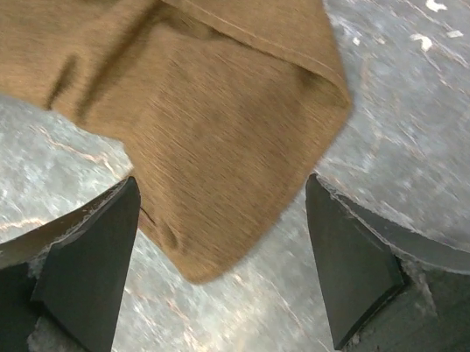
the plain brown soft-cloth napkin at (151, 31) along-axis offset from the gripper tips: 5.3 inches
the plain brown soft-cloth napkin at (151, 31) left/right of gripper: left
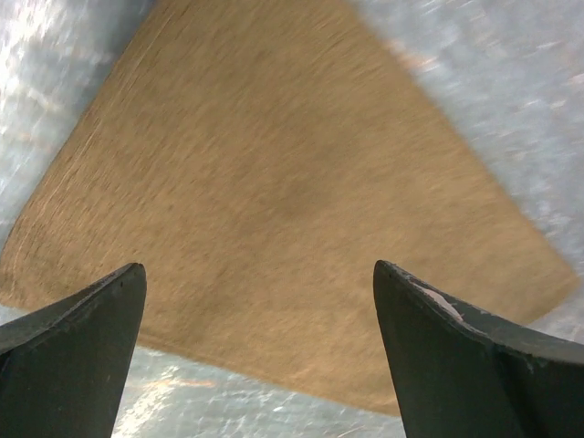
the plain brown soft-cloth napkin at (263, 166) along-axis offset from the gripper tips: 3.6 inches
